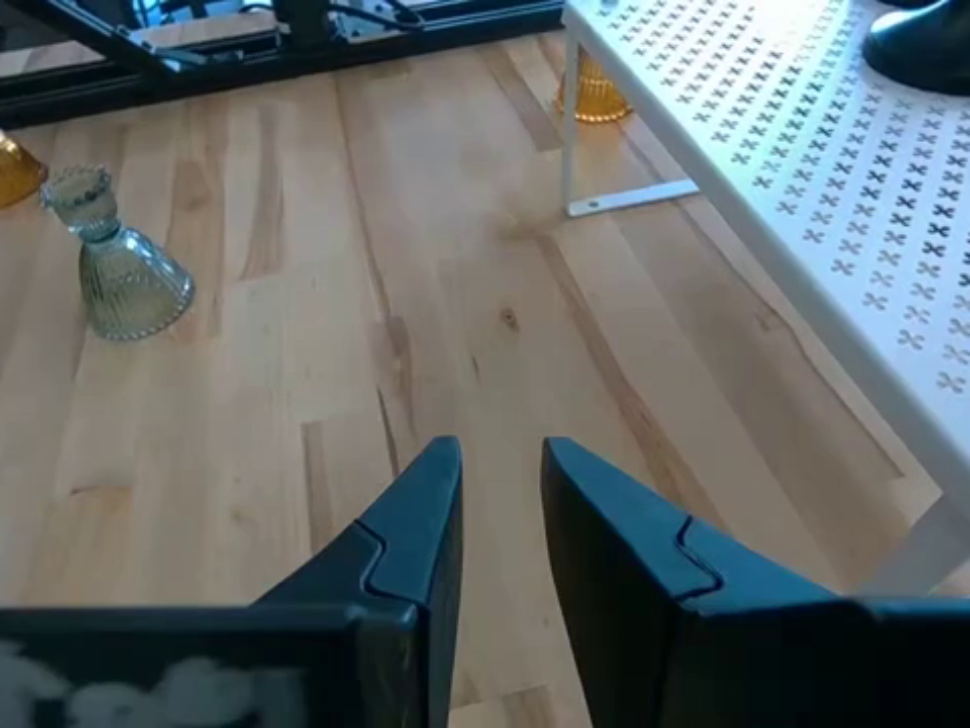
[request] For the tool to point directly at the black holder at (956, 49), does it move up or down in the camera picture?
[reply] up
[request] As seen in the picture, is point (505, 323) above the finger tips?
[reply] yes
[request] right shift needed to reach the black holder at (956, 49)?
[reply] yes
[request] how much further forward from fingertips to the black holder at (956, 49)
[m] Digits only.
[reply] 0.199
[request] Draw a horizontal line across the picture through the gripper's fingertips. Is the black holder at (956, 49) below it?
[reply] no
